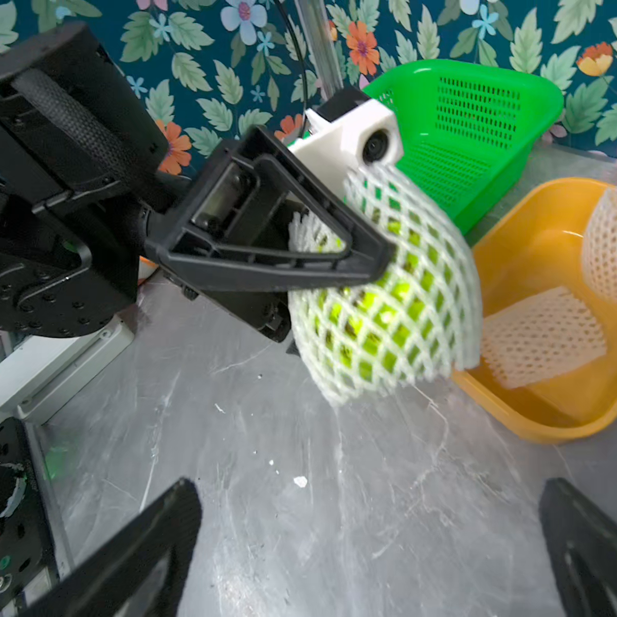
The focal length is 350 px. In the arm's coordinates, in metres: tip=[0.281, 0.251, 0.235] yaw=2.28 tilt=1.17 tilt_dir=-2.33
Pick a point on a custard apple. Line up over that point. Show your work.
Custard apple: at (383, 314)
Spot straight below the gripper: (426, 569)
Gap right in the image ≈ 0.009 m, after correcting for the viewing angle (in raw pixels, the point is left of the landing spot)
Gap up in the image ≈ 0.054 m
Image right, in the arm's axes = (cos(yaw), sin(yaw)) = (cos(2.28), sin(2.28)) = (-0.651, 0.759)
Image up, in the arm's axes = (-sin(yaw), cos(yaw)) = (-0.759, -0.651)
Move = gap right * image right + gap up * image up = 0.009 * (-0.651, 0.759) + 0.054 * (-0.759, -0.651) = (-0.047, -0.028) m
Target = tip + move = (0.281, 0.251) + (-0.047, -0.028) = (0.234, 0.223) m
Distance to move = sqrt((-0.047)^2 + (-0.028)^2) = 0.055 m
Lined up to begin with (within 0.02 m)? 0.055 >= 0.02, so no
